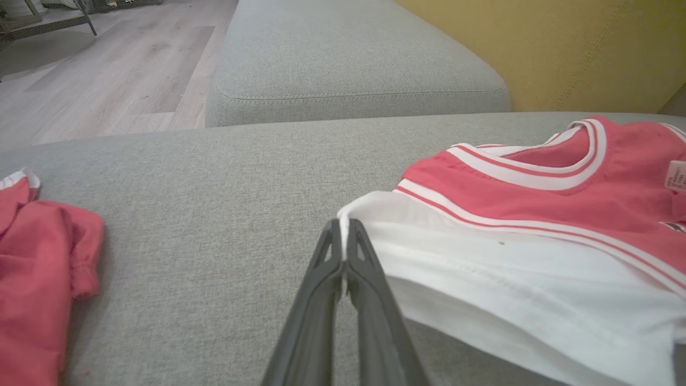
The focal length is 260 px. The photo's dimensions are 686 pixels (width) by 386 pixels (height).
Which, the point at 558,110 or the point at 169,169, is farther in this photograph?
the point at 558,110

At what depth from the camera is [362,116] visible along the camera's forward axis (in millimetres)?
421

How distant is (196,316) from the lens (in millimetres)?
127

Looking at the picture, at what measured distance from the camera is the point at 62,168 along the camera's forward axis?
0.209 meters

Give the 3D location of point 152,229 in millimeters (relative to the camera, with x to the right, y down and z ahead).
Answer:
(-120, 16, 162)

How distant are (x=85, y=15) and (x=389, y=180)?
7.858 feet

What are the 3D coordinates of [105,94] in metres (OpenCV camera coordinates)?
(-0.999, -0.463, 1.054)

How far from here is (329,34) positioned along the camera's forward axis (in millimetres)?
503

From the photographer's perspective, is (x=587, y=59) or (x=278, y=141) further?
(x=587, y=59)

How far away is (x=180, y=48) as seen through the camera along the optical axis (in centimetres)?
145.1

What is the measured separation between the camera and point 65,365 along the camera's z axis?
0.108 m

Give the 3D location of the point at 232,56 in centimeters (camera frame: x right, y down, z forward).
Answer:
(-19.9, -26.8, 46.4)

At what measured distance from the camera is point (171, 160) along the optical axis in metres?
0.217

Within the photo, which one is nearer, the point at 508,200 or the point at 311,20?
the point at 508,200

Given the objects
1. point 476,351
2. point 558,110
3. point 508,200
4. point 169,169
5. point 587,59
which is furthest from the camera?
point 558,110

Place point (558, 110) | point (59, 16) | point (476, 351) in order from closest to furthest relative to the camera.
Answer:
point (476, 351)
point (558, 110)
point (59, 16)

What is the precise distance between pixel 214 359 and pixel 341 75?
414 millimetres

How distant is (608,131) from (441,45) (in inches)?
16.11

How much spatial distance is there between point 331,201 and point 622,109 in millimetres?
616

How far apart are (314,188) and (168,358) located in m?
0.126

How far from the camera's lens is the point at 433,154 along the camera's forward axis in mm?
229

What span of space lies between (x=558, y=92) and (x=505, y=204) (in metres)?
0.444

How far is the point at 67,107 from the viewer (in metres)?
0.972
